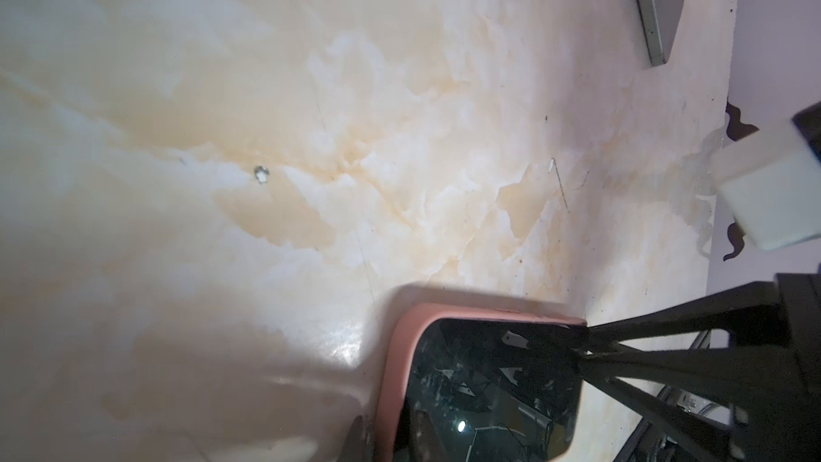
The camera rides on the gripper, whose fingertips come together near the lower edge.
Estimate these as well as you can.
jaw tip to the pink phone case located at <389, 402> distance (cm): 1.1
